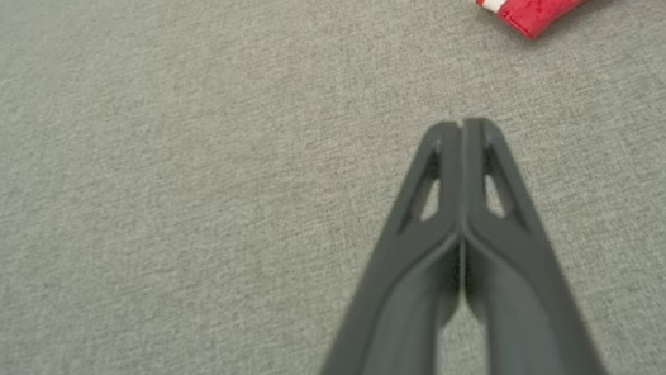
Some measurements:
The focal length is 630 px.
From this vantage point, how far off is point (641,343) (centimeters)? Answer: 16.2 cm
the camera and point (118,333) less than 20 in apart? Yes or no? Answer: Yes
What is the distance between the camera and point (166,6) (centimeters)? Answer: 35.2 cm
